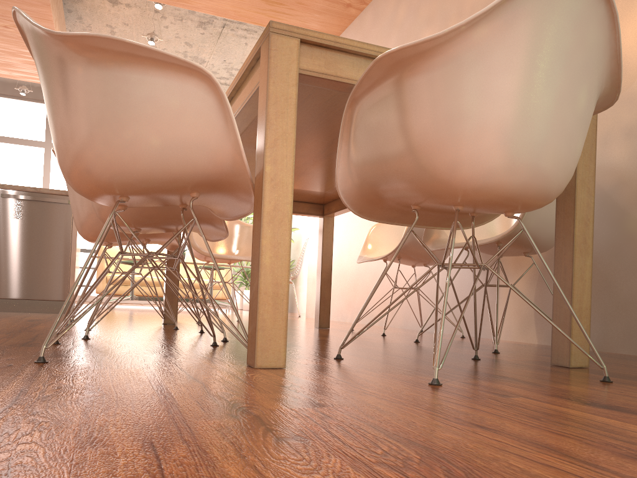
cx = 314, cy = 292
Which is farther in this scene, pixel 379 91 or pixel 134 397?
pixel 379 91

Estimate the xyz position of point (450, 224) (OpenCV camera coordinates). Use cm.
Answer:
(42, -21, 172)

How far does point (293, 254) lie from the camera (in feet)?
28.2

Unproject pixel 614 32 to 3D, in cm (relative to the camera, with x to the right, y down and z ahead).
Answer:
(67, -58, 122)

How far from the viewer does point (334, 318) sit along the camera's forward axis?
5194 mm

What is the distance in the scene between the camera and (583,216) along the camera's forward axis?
163cm

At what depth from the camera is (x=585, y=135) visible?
4.35 feet

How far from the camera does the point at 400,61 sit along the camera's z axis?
122cm

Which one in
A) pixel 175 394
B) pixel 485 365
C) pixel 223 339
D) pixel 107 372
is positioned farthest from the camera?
pixel 223 339

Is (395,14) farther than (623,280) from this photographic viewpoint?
Yes

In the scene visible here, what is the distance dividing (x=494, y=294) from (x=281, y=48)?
2.18 meters

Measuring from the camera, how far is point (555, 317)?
1664mm

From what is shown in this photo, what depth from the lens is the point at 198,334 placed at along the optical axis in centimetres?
237

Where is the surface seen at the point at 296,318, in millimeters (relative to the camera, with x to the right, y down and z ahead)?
(-172, 253, 5229)

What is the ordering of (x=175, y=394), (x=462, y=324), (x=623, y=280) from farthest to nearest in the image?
1. (x=462, y=324)
2. (x=623, y=280)
3. (x=175, y=394)

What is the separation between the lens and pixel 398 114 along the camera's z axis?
1.29m

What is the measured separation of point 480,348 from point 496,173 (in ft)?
3.85

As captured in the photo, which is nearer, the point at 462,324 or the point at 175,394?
the point at 175,394

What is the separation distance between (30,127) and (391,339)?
8.06 metres

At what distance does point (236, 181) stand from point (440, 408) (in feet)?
2.66

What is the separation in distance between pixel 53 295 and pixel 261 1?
10.1ft

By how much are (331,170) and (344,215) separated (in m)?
2.52

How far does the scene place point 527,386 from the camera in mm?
1171
